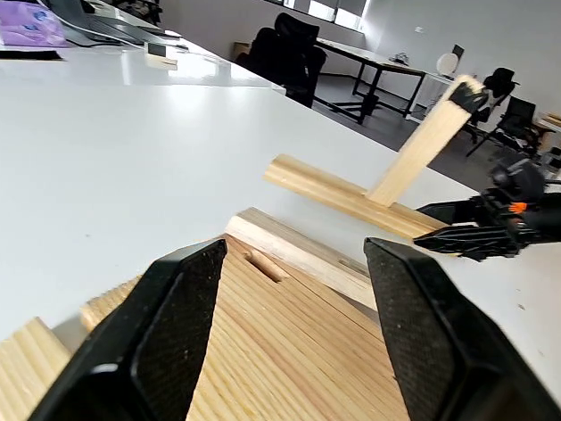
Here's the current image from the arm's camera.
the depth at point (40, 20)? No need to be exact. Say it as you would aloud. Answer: fifty-four centimetres
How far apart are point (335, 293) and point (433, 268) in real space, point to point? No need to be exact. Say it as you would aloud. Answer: sixteen centimetres
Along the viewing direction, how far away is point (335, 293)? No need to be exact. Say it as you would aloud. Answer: twenty-two centimetres
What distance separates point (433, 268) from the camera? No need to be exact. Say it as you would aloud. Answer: seven centimetres
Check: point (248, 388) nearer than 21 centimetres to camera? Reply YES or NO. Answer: YES
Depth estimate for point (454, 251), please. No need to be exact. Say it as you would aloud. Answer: twenty-seven centimetres
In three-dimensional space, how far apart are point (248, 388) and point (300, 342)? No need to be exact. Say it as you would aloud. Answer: four centimetres
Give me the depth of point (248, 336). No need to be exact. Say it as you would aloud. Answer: seventeen centimetres
